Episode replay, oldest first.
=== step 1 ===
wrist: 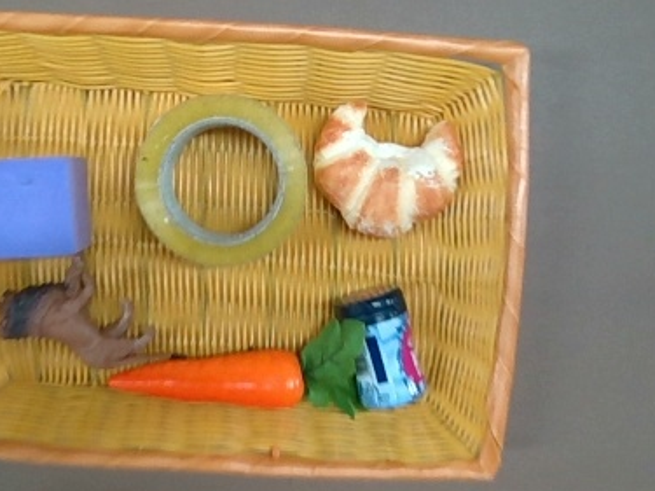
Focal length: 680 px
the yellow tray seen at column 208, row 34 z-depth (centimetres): 41
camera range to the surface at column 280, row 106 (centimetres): 48
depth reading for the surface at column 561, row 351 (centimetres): 52
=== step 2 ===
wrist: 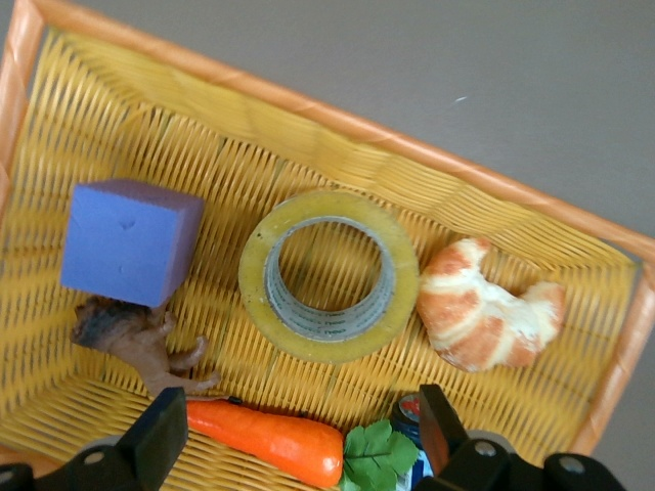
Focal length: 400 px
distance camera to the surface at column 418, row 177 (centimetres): 23
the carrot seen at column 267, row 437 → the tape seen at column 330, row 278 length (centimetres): 13
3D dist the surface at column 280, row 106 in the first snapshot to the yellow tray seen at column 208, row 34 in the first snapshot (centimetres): 8
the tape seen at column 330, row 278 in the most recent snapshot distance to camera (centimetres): 30
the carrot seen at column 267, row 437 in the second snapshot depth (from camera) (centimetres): 29
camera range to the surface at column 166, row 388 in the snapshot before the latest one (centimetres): 47
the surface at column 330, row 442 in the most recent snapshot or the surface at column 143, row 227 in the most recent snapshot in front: surface at column 143, row 227 in the most recent snapshot
